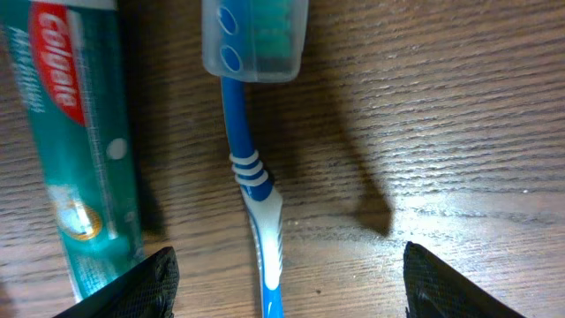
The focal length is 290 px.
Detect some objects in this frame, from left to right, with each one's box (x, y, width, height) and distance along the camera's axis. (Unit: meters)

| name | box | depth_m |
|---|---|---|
| green toothpaste box | [0, 0, 144, 300] | 0.061 |
| blue toothbrush | [203, 0, 105, 318] | 0.066 |

